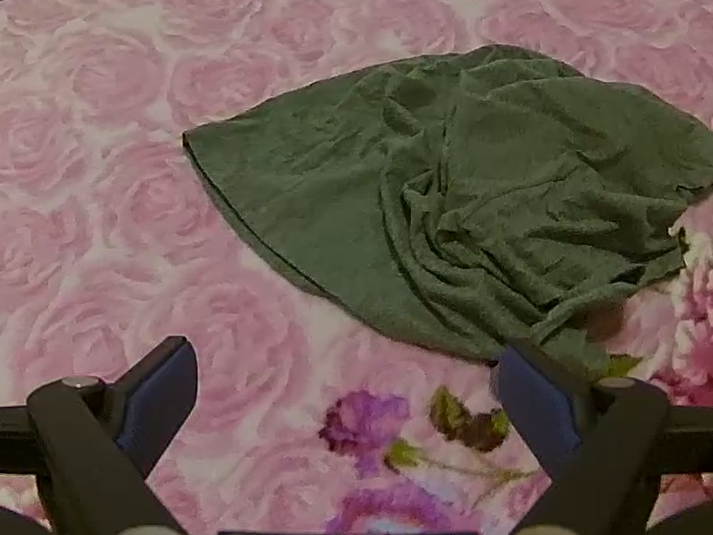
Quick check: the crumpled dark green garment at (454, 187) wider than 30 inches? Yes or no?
no
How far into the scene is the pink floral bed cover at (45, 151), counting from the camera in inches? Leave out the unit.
22.0
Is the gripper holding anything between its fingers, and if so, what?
No, nothing is held
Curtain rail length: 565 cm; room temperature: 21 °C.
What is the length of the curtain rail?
565 cm
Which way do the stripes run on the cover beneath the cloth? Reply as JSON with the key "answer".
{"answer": "The cover has no stripes; it has a flower pattern."}
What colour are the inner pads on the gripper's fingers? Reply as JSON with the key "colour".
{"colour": "dark blue"}
